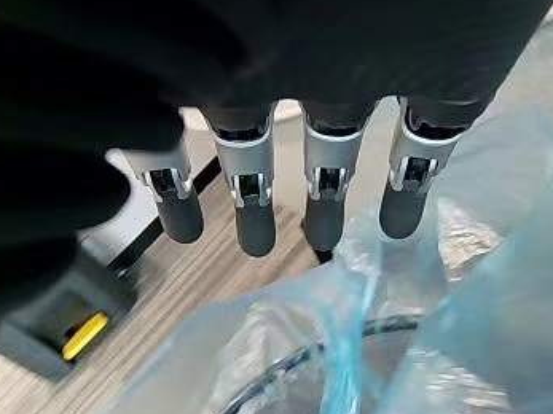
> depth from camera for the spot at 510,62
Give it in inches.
3.1 inches
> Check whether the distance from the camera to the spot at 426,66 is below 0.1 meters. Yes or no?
Yes
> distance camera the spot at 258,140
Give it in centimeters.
13.3 centimeters
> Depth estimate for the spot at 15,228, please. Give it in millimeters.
64 millimeters
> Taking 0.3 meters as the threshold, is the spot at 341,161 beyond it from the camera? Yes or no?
No
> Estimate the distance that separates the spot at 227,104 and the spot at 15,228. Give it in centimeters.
3.4 centimeters
